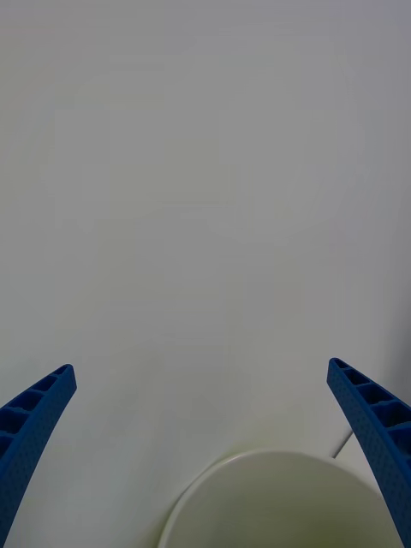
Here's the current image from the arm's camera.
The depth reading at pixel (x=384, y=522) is 28 cm.
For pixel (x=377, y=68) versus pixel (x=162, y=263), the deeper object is pixel (x=377, y=68).
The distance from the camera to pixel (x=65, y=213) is 20 cm.
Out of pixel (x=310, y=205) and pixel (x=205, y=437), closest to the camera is pixel (x=205, y=437).
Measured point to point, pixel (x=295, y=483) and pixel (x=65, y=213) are 33 cm apart.
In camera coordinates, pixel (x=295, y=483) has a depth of 33 cm.
